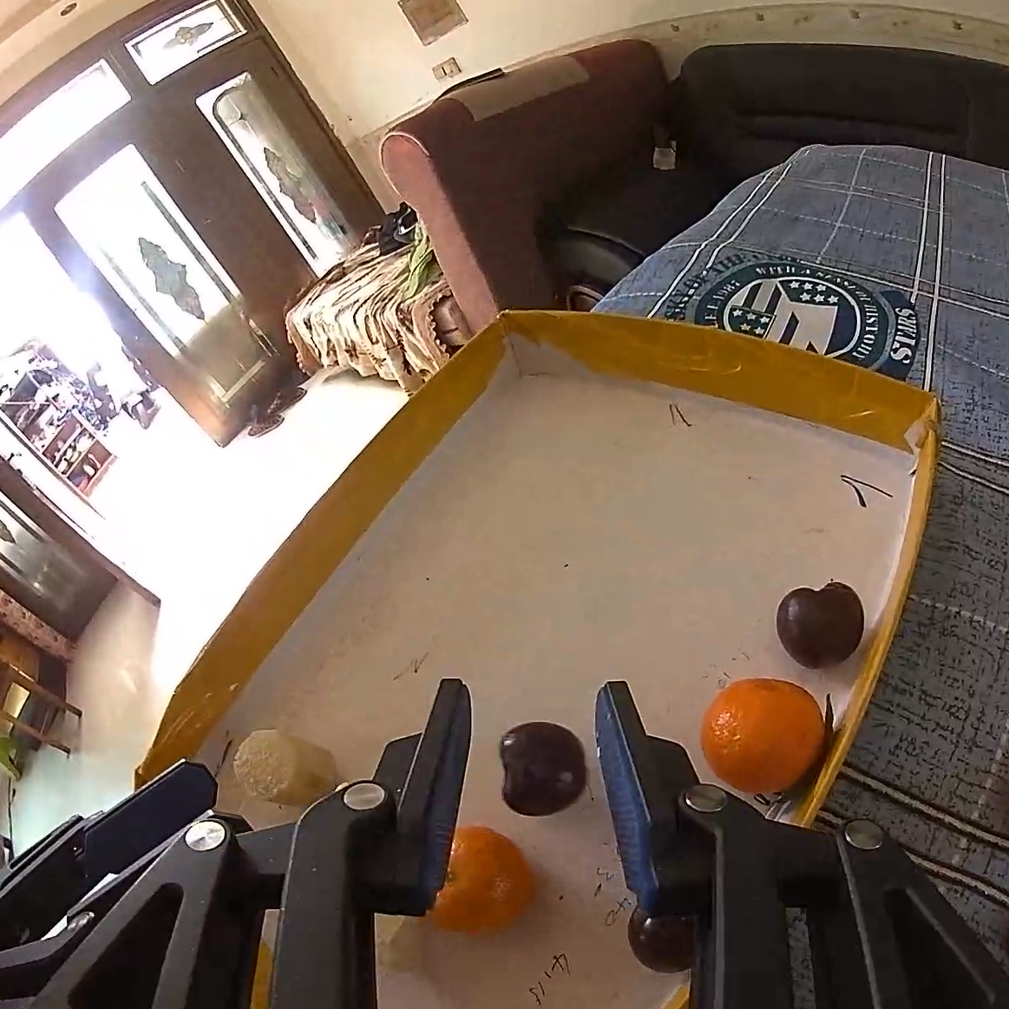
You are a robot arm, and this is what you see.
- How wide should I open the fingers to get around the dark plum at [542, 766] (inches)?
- 1.0 in
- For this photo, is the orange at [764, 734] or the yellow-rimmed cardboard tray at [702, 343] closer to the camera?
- the orange
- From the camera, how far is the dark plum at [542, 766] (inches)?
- 5.7 in
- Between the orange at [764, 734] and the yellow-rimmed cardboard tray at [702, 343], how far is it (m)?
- 0.168 m
